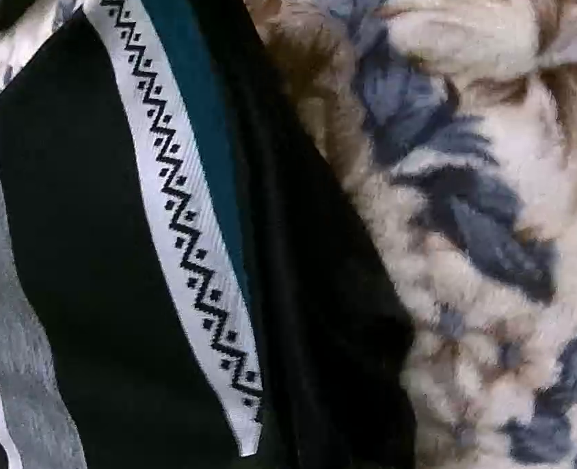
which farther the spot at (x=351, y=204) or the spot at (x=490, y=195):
The spot at (x=351, y=204)
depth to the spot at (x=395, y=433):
14.5 cm
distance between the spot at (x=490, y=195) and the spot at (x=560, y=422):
9.4 cm
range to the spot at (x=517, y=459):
13.5 cm
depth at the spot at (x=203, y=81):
13.3 cm
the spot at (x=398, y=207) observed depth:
16.3 cm
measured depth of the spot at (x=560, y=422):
12.8 cm
